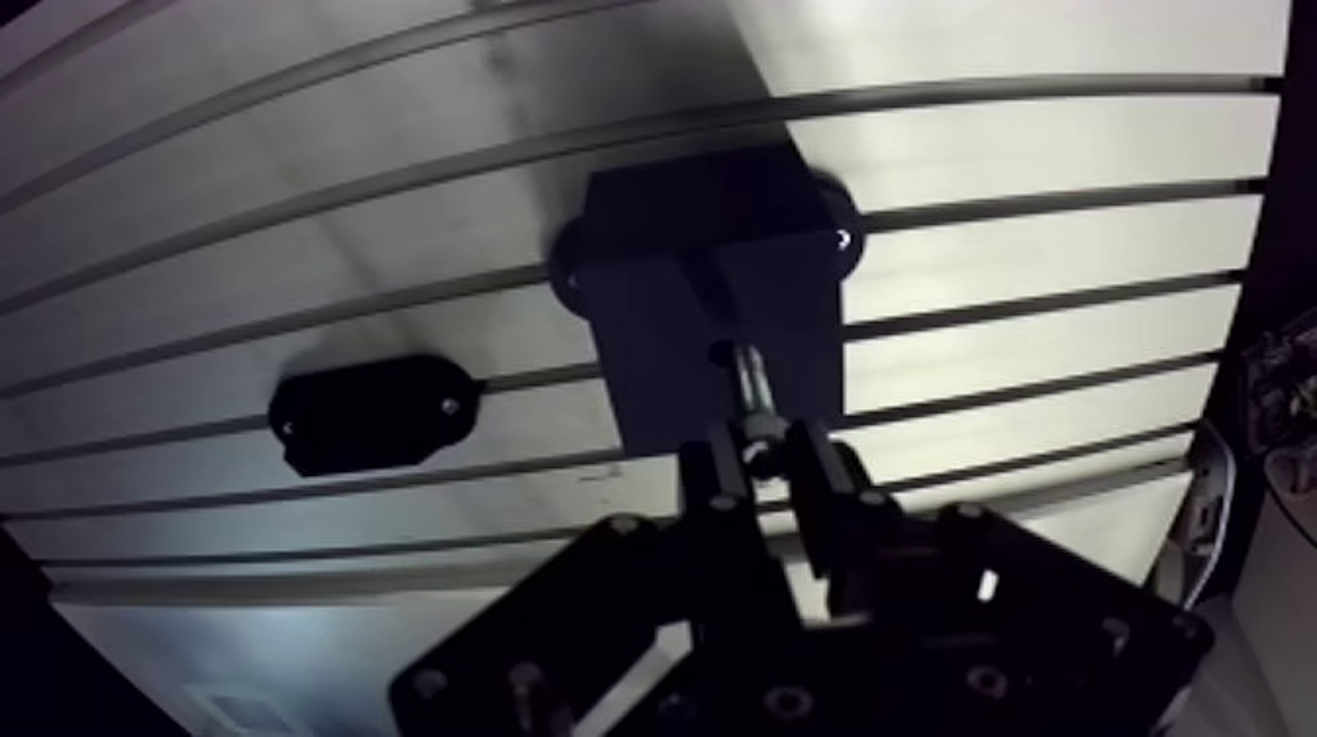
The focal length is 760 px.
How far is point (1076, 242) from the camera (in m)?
0.274
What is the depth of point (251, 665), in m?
0.462
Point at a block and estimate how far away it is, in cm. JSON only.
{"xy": [373, 416], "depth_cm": 31.1}
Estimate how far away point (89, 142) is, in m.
0.242
